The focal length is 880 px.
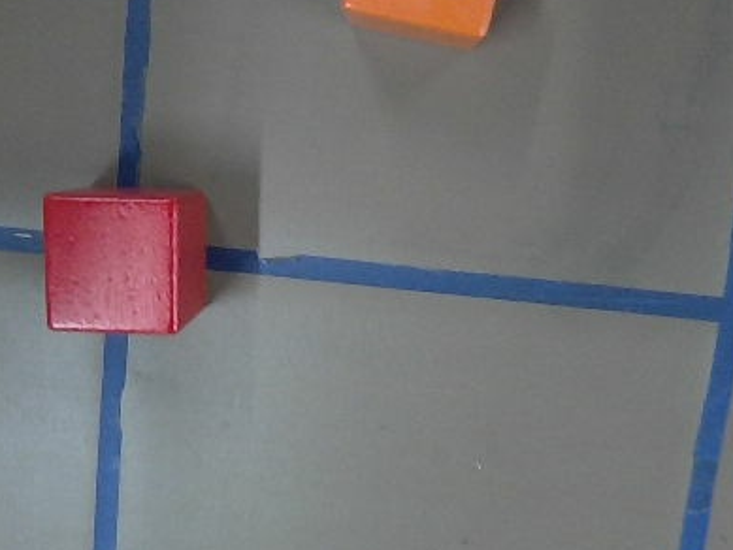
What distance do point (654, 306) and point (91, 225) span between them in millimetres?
219

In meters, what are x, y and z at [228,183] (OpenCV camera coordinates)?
(-0.055, -0.037, 0.349)

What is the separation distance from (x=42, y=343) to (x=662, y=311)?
9.96 inches

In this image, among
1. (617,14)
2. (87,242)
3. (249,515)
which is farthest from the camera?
(249,515)

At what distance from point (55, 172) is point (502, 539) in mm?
239

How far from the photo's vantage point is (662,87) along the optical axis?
34.0cm

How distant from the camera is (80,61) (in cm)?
34.2

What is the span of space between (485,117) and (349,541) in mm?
184

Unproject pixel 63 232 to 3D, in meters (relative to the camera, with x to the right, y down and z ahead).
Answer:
(-0.107, -0.015, 0.303)

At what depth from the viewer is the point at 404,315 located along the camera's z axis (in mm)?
356

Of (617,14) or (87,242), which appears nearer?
(87,242)

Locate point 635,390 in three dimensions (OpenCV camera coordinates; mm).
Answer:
(108, 47, 359)

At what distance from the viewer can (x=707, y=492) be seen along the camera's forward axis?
0.36m

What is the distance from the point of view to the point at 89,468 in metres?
0.37

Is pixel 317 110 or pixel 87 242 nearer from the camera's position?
pixel 87 242

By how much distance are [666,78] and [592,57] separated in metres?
0.03

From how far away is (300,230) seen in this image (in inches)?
13.85

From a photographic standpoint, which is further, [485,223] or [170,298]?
[485,223]

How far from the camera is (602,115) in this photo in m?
0.34

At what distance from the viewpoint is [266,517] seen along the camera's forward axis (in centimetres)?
37.1

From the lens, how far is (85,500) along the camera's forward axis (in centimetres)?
37.1

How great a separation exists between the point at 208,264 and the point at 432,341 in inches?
3.80

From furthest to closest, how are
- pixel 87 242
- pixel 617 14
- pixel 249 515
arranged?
pixel 249 515, pixel 617 14, pixel 87 242
